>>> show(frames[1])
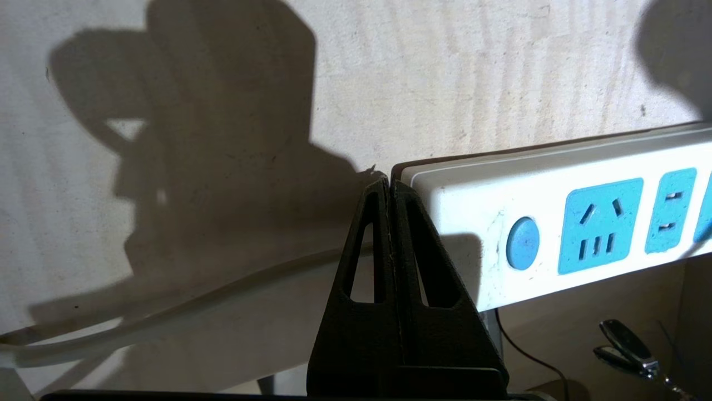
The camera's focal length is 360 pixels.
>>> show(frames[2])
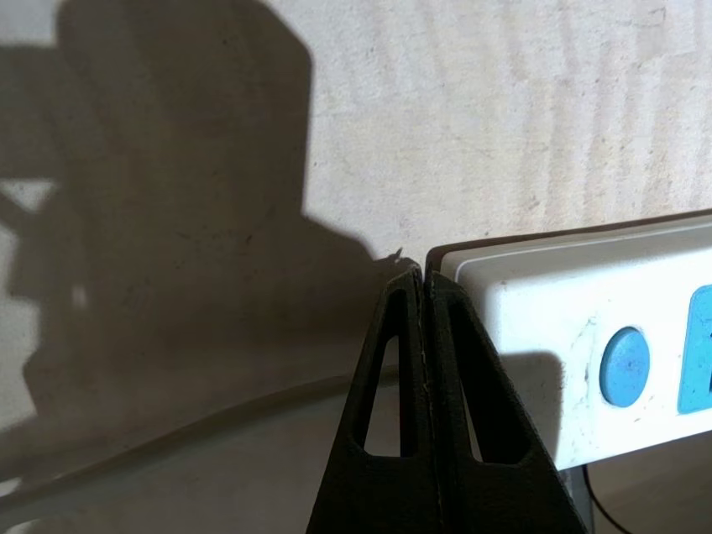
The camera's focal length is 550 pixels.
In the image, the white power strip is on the right.
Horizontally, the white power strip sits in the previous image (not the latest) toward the right.
